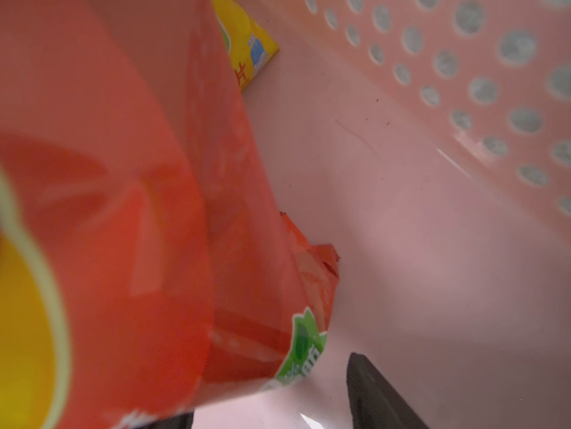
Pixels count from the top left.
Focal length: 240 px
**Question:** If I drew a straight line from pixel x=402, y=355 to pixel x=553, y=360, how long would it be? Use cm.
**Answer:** 5.2 centimetres

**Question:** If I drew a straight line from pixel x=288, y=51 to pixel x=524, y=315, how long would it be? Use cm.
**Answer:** 16.6 centimetres

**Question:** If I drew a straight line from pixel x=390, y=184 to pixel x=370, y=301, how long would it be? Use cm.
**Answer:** 5.3 centimetres

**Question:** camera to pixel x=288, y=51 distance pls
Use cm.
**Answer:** 14.8 centimetres

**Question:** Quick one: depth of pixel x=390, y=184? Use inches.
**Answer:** 4.7 inches

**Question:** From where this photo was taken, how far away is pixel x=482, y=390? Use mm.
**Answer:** 98 millimetres

